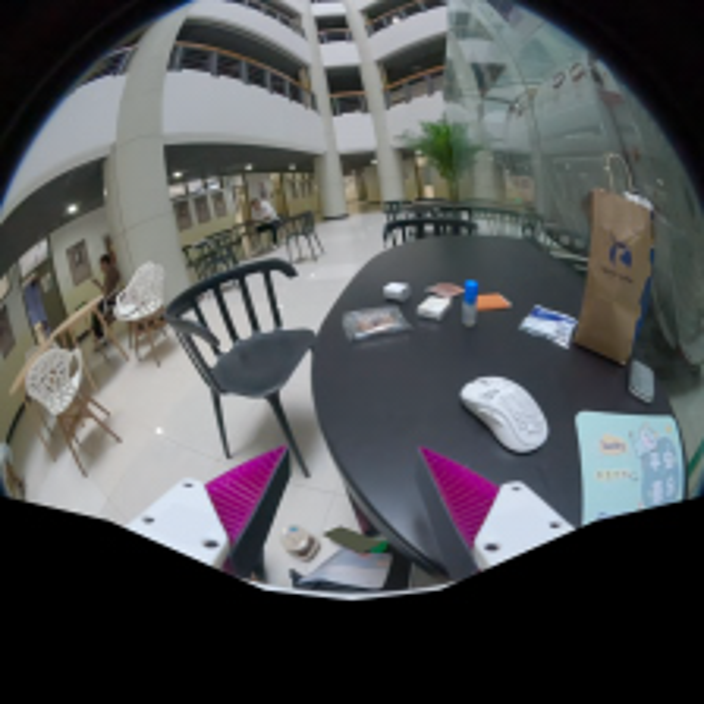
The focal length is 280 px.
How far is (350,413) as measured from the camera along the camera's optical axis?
330mm

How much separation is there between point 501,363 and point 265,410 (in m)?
1.374

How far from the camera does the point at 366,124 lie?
563.8 cm

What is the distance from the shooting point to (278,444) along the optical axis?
49.69 inches

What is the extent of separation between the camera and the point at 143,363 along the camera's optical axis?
7.228ft

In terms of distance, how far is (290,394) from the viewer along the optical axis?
5.256ft

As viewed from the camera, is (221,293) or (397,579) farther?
(221,293)

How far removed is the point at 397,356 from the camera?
1.376 ft

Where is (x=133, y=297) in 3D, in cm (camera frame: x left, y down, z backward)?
(204.3, -50.4, -190.6)

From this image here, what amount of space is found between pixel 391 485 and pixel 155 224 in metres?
3.679

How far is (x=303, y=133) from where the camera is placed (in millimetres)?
5028

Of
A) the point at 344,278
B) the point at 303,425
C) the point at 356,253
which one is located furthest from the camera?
the point at 356,253

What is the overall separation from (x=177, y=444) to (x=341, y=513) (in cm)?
102.3

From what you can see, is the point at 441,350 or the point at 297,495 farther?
the point at 297,495

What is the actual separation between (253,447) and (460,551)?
136.5cm

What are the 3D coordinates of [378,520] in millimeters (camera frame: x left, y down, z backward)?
(-24, 154, -216)

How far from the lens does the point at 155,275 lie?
1.947 metres

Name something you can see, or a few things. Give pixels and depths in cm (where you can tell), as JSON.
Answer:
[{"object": "white mouse", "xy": [504, 410], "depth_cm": 25.7}, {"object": "brown bag", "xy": [614, 278]}, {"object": "round dark table", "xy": [394, 394], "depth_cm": 34.8}, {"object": "black chair", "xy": [237, 331]}]
